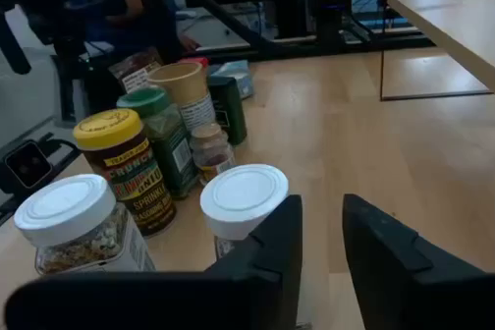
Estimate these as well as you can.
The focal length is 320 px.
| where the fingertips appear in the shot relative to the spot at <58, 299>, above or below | Above. |
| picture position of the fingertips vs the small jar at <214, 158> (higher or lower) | Lower. |
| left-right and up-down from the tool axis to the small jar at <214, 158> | Left: 9.3 cm, down: 6.4 cm. |
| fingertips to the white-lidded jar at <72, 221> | 13.8 cm. |
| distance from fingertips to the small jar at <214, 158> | 24.2 cm. |
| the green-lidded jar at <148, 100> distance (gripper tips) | 23.8 cm. |
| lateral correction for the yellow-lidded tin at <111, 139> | Left: 15.2 cm. |
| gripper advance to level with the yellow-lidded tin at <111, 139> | 13.8 cm. |
